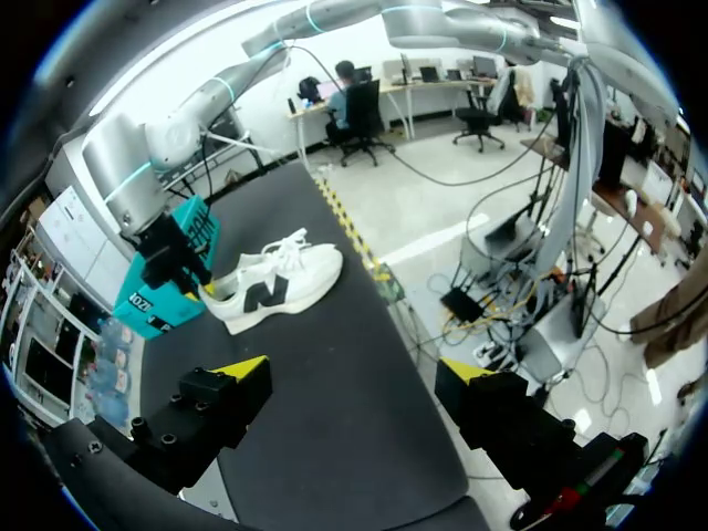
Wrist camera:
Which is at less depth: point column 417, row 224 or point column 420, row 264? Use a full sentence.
Depth-wise, of point column 417, row 224 and point column 420, row 264, the nearer is point column 420, row 264.
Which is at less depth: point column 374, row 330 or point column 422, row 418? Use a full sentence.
Depth-wise, of point column 374, row 330 and point column 422, row 418, the nearer is point column 422, row 418.
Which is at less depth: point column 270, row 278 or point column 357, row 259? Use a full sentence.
Depth-wise, of point column 270, row 278 and point column 357, row 259, the nearer is point column 270, row 278.
